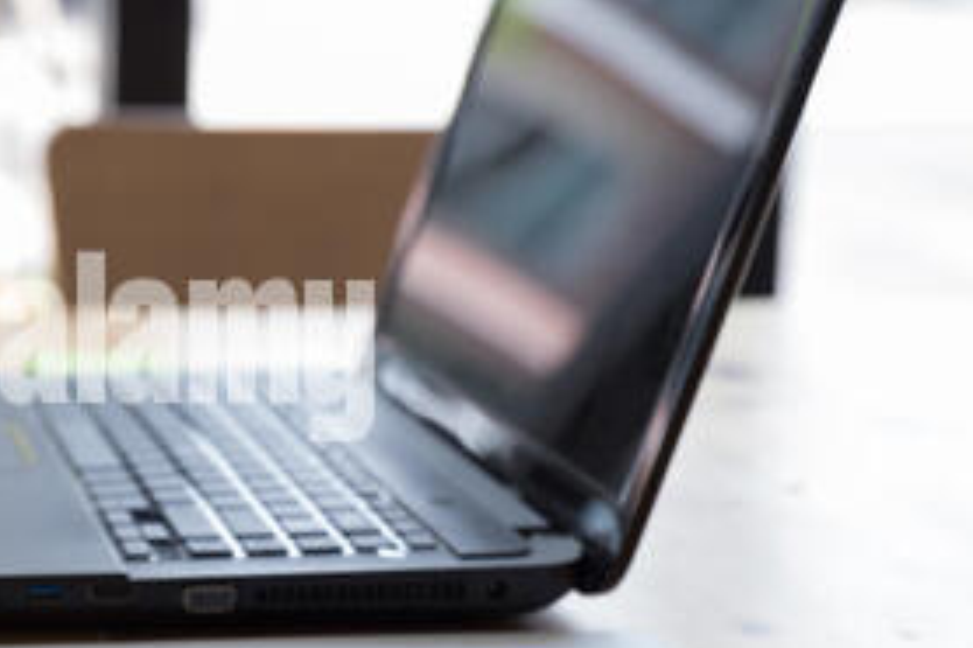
- what is distance of the black laptop lid to the camera
- 1.39 m
